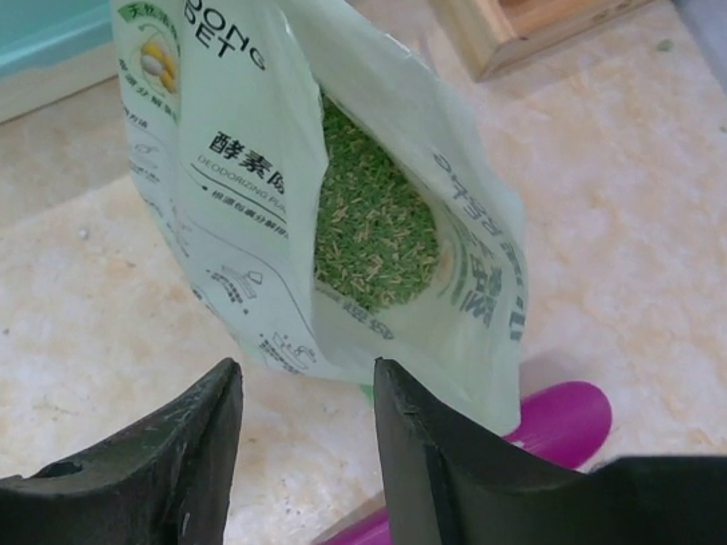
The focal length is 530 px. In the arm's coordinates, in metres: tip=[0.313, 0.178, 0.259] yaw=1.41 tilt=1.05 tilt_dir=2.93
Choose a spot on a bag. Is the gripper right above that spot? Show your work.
Bag: at (230, 59)
Going straight down, the gripper lands at: (283, 383)
Gap right in the picture ~ -0.026 m
Gap up in the picture ~ 0.100 m
Picture right, in the arm's axes = (cos(yaw), sin(yaw)) = (cos(1.41), sin(1.41)) = (0.160, 0.987)
Picture up, in the arm's axes = (-sin(yaw), cos(yaw)) = (-0.987, 0.160)
Move = gap right * picture right + gap up * picture up = -0.026 * (0.160, 0.987) + 0.100 * (-0.987, 0.160) = (-0.103, -0.010) m
Target = tip + move = (0.313, 0.178) + (-0.103, -0.010) = (0.210, 0.168) m
Distance to move = sqrt((-0.103)**2 + (-0.010)**2) = 0.103 m
Lined up (within 0.02 m)? 0.103 >= 0.02, so no
